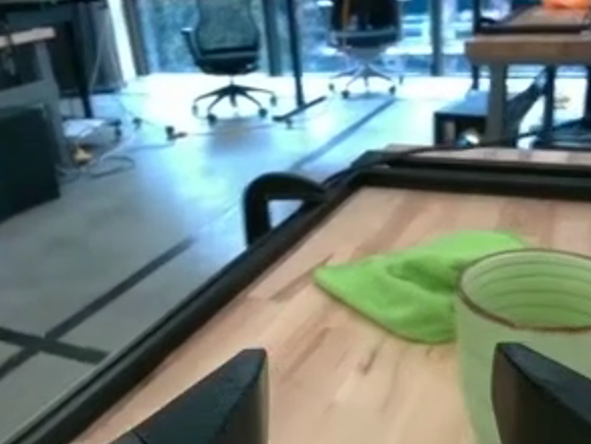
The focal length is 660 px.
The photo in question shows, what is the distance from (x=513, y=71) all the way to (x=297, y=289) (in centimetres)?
178.6

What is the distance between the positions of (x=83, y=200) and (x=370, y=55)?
95.63 inches

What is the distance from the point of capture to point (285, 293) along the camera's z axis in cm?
57.3

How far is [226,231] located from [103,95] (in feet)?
10.21

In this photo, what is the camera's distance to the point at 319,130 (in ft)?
14.65

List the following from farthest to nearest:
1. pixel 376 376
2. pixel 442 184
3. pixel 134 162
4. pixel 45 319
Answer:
pixel 134 162, pixel 45 319, pixel 442 184, pixel 376 376

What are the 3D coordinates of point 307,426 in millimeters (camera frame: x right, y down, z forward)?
(8, 129, 403)

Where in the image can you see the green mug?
(535, 346)

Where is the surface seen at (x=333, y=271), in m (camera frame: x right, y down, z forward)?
(0.034, 0.044, 0.580)

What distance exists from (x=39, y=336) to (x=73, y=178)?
188.6 centimetres

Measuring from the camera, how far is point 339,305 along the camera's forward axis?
0.54 m

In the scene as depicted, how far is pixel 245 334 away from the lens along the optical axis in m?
0.51

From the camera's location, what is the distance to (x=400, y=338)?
1.602 feet

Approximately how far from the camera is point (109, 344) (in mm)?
2153

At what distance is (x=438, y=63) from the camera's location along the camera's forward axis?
4.86 m

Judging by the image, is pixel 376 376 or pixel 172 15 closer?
pixel 376 376

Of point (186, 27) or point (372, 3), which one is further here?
point (186, 27)

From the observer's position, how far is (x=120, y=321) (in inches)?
89.75
